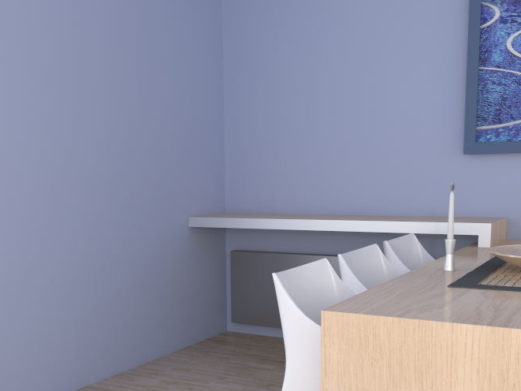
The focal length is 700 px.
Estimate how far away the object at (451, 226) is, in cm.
274.3
